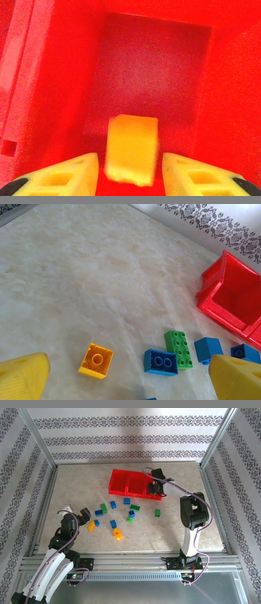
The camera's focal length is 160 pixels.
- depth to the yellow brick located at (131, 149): 99 mm.
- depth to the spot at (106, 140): 146 mm.
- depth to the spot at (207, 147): 121 mm.
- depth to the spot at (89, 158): 81 mm.
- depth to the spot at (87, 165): 74 mm.
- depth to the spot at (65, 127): 111 mm.
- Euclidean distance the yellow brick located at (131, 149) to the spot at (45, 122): 51 mm.
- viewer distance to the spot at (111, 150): 100 mm.
